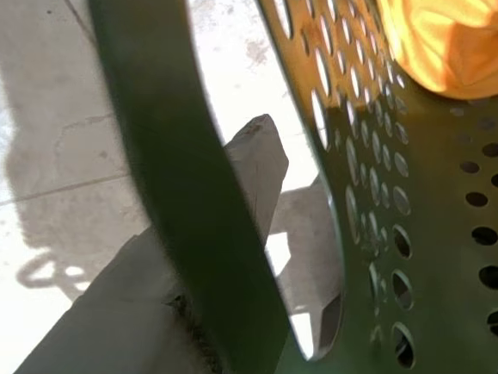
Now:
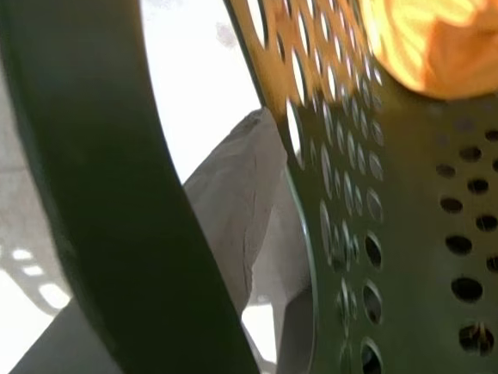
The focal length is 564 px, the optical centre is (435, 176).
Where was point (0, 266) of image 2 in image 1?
[54, 283]
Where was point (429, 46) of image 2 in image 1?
[448, 48]
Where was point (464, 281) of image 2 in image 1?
[491, 269]
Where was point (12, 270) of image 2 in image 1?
[65, 286]
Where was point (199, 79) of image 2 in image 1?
[232, 95]
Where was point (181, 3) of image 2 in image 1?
[213, 24]
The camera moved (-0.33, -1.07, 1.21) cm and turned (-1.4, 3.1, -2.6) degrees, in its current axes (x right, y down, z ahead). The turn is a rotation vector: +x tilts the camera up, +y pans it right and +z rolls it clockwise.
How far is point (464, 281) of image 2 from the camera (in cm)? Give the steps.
Same point in image 1: (491, 269)
Lens distortion: small
With the camera's turn undone = (491, 269) rotated by (1.4, -3.1, 2.6) degrees = (456, 256)
Shift in y = 256 - 281 = -25 px
Pixels from centre = 256 - 176 = 80 px
Depth = (focal length * move down - pixels from centre * move ahead) / shift = (564 * (-1.07) - 80 * 1.21) / (-25) = (-603.48 - 96.8) / (-25) = -700.28 / (-25) = 28.0 cm
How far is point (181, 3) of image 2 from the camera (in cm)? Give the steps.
Same point in image 1: (213, 24)
Lens distortion: small
With the camera's turn undone = (213, 24) rotated by (1.4, -3.1, 2.6) degrees = (183, -6)
Shift in y = -6 - 3 = -9 px, too small to triangulate
Depth by eye ≈ 42.1 cm
